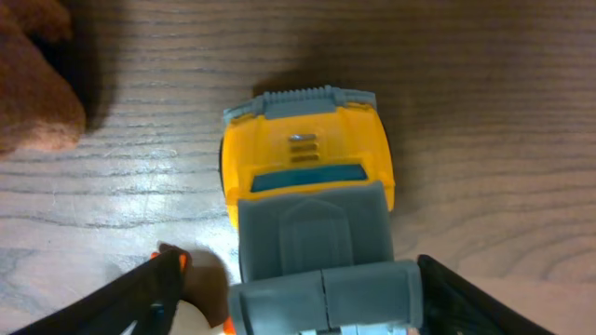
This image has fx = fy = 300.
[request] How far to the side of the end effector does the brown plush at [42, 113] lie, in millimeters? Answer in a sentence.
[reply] The lateral shift required before the jaws line up with the brown plush at [42, 113] is 86 mm to the left.
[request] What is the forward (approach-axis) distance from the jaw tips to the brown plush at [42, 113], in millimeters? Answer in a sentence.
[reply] Along the tool axis, the brown plush at [42, 113] sits beyond the tool tip by 28 mm.
